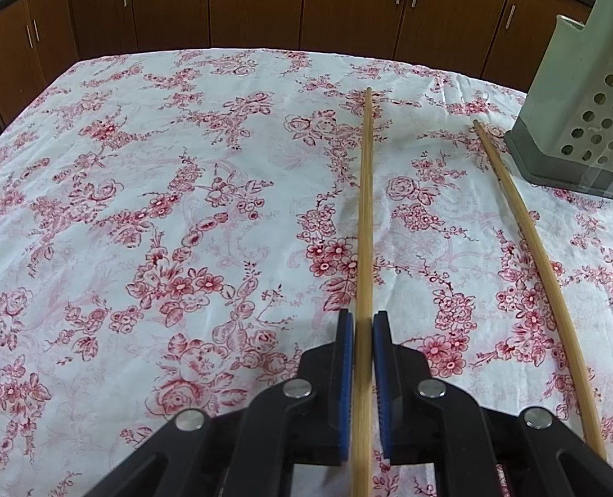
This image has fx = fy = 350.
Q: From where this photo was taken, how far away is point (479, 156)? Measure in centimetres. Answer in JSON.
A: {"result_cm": 19.4}
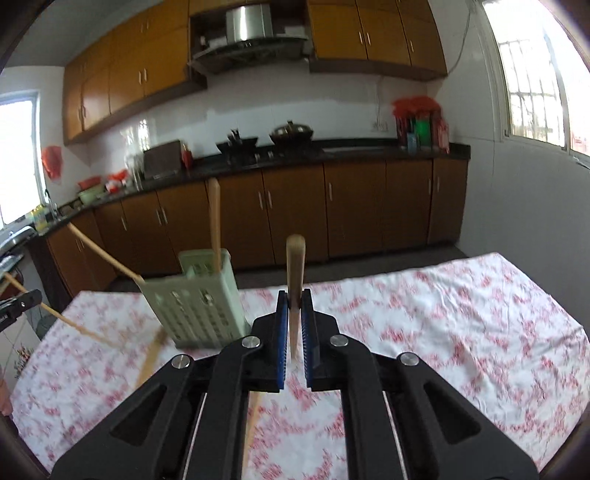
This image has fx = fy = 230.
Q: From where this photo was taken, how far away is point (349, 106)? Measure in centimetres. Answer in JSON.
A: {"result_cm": 160.2}
